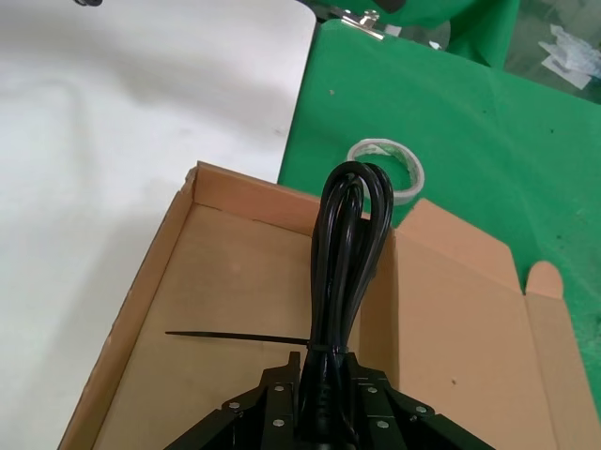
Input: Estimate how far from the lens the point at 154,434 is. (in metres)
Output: 0.238
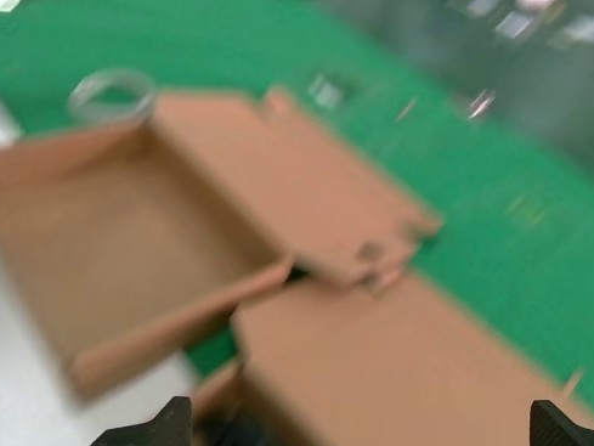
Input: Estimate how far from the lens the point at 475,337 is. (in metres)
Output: 0.433
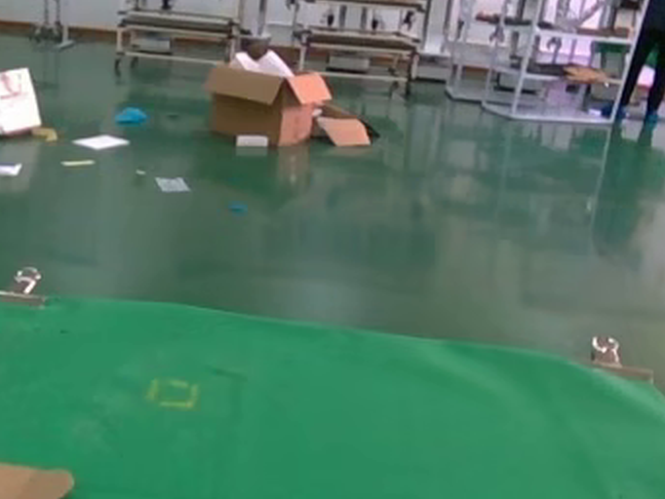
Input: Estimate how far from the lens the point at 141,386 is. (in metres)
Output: 0.630
